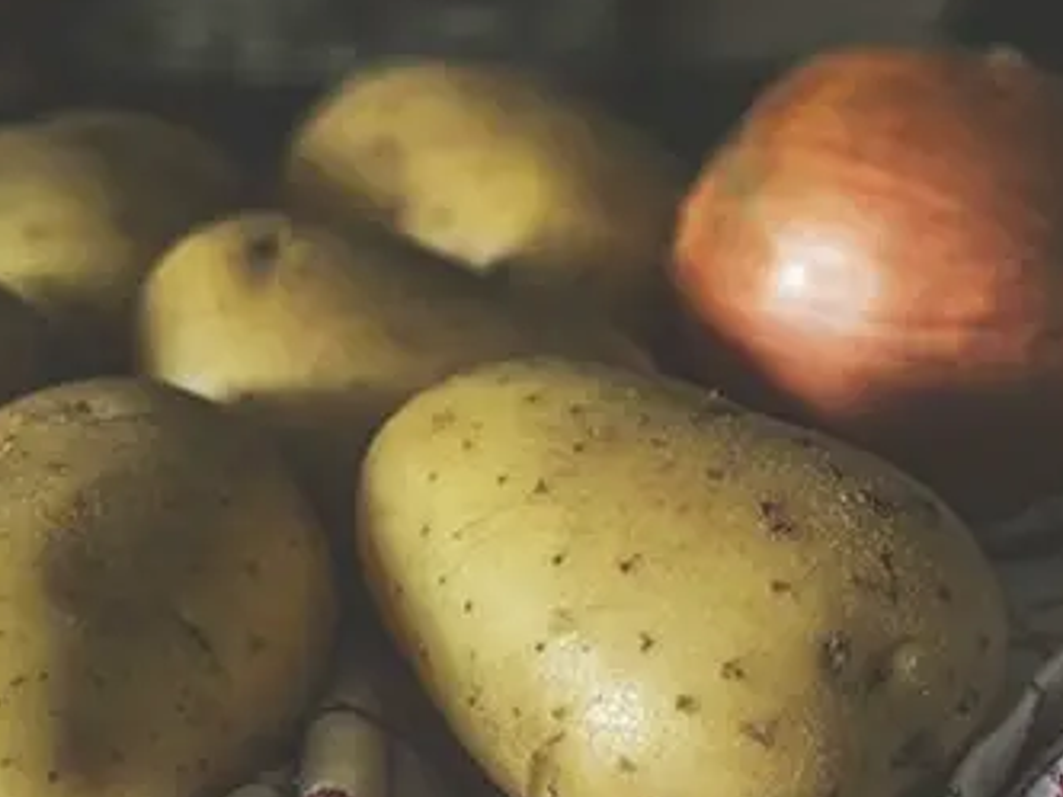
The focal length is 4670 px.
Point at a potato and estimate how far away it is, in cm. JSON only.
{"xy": [680, 616], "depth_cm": 65.9}
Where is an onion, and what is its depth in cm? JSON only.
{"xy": [949, 267], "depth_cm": 75.3}
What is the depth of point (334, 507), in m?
0.720
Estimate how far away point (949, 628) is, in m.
0.669
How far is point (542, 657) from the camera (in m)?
0.665
